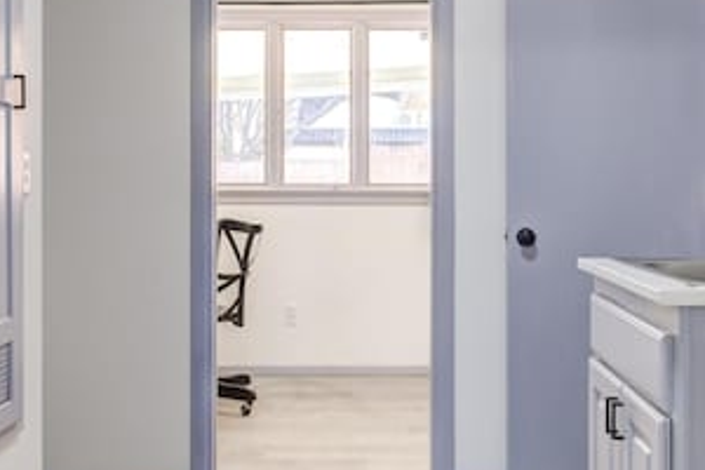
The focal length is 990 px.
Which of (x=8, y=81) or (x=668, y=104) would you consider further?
(x=668, y=104)

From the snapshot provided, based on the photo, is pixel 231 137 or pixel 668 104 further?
pixel 231 137

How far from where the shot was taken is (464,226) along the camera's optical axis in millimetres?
3684

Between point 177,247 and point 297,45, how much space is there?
2531 mm

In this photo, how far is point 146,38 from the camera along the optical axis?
3656mm

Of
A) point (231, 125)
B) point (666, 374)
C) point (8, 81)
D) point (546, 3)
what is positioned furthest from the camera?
point (231, 125)

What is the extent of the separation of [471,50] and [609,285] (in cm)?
140

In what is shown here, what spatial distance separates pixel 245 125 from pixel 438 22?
8.24ft

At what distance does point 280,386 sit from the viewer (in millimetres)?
5598

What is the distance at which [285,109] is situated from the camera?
5942 millimetres

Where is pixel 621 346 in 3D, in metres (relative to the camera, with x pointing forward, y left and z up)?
(2.36, -0.63, -0.26)

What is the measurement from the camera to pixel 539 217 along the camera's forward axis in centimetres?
357

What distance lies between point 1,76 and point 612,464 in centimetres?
177

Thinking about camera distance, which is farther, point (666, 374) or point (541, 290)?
point (541, 290)

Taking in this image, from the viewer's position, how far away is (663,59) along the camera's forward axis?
11.4 ft

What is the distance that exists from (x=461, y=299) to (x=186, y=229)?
41.5 inches

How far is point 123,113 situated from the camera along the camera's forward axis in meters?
3.68

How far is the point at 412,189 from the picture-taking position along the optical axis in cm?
584

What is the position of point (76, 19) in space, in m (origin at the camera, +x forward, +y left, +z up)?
(3.66, 1.03, 0.80)

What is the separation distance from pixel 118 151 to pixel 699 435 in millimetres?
2420

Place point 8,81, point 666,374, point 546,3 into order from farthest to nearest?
point 546,3 → point 8,81 → point 666,374

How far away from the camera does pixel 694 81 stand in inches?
138

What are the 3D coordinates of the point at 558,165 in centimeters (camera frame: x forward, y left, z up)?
(355, -74, 25)
